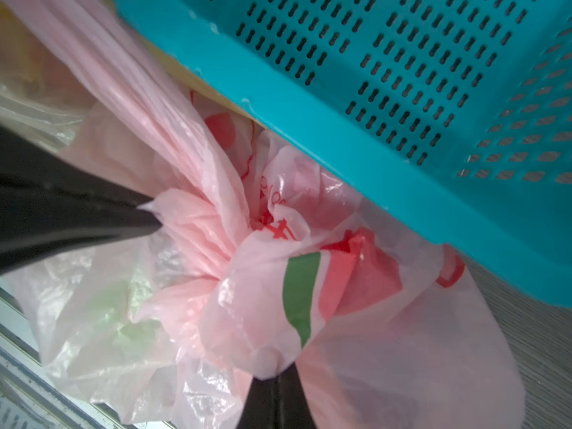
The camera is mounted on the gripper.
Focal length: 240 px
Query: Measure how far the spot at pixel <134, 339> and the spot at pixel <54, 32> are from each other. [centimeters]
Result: ~13 centimeters.
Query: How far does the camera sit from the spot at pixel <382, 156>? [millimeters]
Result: ~84 millimeters.
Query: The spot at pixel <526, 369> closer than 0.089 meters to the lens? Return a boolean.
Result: False
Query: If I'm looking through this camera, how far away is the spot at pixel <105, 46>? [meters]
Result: ~0.08 meters.
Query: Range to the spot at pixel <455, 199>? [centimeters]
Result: ~8 centimeters.
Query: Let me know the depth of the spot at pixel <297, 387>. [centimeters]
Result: ~7 centimeters.
